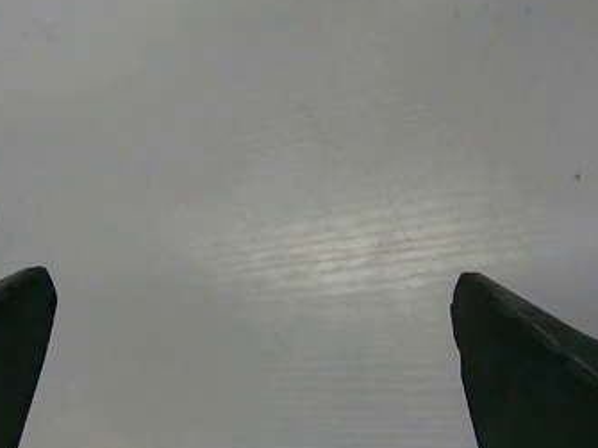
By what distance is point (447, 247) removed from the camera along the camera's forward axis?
0.288 m

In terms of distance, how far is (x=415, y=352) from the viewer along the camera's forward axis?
0.293 meters

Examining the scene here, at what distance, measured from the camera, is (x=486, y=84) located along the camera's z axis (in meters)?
0.282

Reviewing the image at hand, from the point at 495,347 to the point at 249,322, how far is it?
0.217m

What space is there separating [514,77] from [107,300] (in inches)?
8.90

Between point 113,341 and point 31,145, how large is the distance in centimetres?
12.3

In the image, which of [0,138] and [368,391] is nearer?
[368,391]

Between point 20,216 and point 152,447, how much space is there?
0.492ft

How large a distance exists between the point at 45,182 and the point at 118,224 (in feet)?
0.191

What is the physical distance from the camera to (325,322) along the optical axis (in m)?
0.310

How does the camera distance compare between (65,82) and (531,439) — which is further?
(65,82)

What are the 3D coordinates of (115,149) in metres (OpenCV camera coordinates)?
(-0.097, -0.039, 0.364)

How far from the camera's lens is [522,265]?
0.275 meters

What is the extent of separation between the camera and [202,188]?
339 mm

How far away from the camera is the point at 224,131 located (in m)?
0.335

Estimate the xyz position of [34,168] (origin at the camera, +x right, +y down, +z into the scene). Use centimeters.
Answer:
(-14.9, -3.1, 38.9)

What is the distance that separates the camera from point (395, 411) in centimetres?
29.6

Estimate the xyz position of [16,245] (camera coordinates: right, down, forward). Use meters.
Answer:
(-0.161, 0.012, 0.393)

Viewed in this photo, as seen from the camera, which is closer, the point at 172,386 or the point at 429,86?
the point at 429,86

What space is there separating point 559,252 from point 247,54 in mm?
165

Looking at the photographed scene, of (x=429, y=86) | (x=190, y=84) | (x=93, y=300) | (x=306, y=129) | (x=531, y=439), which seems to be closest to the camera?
(x=531, y=439)

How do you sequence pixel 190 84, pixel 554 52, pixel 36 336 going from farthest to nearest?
1. pixel 190 84
2. pixel 554 52
3. pixel 36 336

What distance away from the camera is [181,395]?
0.342 m
